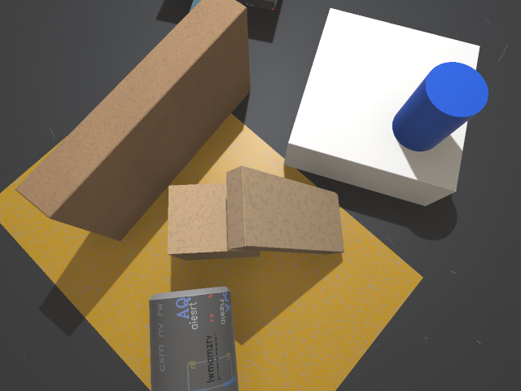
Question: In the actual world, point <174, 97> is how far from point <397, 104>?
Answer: 21.8 cm

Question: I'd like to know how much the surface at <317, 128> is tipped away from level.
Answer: 0°

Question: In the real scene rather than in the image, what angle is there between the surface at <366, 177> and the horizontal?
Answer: 90°

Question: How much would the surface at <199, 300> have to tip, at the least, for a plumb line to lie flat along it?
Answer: 68°

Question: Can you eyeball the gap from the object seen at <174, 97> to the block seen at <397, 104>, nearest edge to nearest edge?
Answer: 6.5 cm

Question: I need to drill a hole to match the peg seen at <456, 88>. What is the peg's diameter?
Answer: 4.9 cm

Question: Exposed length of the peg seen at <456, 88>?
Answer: 6.9 cm

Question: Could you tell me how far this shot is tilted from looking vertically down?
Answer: 15°

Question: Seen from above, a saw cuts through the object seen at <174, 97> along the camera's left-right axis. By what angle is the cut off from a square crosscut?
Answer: 36°

